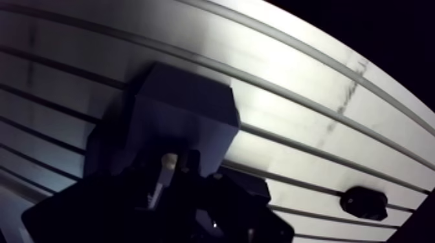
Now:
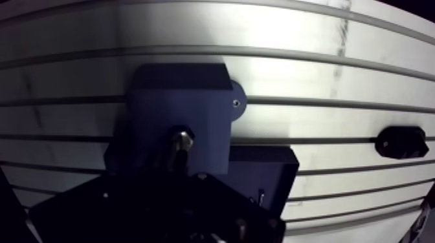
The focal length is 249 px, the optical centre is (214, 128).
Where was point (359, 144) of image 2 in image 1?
[326, 194]
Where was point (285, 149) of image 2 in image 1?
[260, 181]
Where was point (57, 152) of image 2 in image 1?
[37, 116]
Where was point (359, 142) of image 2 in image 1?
[327, 192]
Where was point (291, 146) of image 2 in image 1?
[266, 179]
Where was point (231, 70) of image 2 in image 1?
[235, 94]
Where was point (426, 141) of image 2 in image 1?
[387, 208]
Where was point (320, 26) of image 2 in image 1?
[332, 81]
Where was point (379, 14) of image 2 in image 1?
[385, 87]
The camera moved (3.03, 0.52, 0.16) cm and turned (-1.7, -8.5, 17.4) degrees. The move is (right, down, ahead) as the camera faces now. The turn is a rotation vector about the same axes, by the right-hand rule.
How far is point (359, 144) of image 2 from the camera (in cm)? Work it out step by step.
In image 1: (326, 194)
Lens distortion: too large to triangulate
Depth ~ 28.8 cm
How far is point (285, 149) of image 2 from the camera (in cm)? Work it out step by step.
In image 1: (260, 181)
Lens distortion: small
Without the rotation = (260, 181) rotated by (1.7, 8.5, -17.4) degrees = (312, 153)
Parallax in x = 312 - 285 = 27 px
Pixels from centre = 312 - 214 = 98 px
Depth = (focal length * move right - pixels from centre * move ahead) / parallax = (249 * 3.03 - 98 * 0.16) / 27 = (754.47 - 15.68) / 27 = 738.79 / 27 = 27.4 cm
